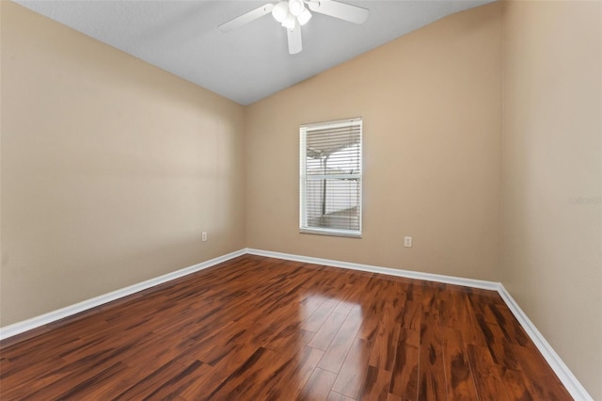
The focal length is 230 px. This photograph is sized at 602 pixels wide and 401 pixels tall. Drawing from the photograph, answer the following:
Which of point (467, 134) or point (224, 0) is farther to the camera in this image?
point (467, 134)

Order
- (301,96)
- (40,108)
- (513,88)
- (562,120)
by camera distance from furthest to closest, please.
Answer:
(301,96), (513,88), (40,108), (562,120)

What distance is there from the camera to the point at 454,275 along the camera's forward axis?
2.55 meters

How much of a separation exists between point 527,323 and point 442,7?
295 cm

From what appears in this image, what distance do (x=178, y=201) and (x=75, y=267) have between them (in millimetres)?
1083

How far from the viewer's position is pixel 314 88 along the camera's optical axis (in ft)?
10.7

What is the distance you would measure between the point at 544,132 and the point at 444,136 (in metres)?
1.01

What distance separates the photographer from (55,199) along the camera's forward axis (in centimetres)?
184

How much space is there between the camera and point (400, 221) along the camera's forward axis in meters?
2.79

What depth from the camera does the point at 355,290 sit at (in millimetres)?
2432

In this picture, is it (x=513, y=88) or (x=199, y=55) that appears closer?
(x=513, y=88)

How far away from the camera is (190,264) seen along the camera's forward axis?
295cm

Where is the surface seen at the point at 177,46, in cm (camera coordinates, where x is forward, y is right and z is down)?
(230, -122, -152)

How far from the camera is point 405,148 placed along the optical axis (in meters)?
2.74

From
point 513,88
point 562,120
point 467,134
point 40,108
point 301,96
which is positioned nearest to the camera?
point 562,120

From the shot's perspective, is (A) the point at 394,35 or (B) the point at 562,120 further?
(A) the point at 394,35

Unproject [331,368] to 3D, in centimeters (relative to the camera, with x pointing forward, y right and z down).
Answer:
(135, 18, 97)

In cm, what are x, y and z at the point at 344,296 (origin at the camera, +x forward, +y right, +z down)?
(229, 43, 95)

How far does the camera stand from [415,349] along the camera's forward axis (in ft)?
4.96

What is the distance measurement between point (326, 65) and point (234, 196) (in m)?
2.26

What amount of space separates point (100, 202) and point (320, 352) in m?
2.25

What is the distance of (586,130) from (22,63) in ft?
11.7

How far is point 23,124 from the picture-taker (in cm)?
169
